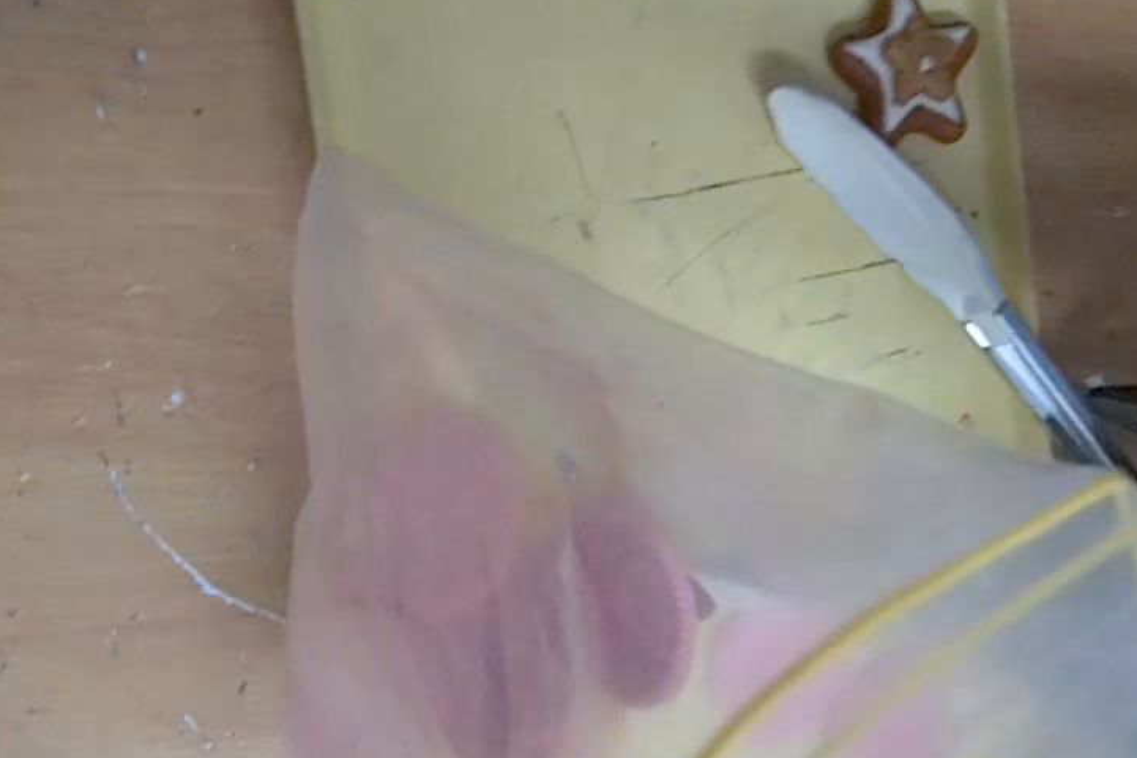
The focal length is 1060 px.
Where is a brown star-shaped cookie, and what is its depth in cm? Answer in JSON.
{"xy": [896, 54], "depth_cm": 33.8}
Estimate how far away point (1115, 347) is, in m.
0.381
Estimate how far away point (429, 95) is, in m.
0.302
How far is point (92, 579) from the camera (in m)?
0.279
